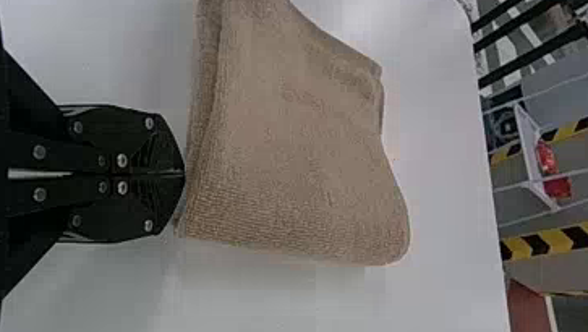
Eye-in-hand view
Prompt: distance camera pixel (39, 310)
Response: 162 millimeters

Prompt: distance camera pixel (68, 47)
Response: 214 millimeters

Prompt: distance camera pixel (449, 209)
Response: 412 millimeters

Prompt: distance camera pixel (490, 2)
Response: 4450 millimeters

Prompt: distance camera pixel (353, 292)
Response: 279 millimeters

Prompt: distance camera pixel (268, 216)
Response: 219 millimeters

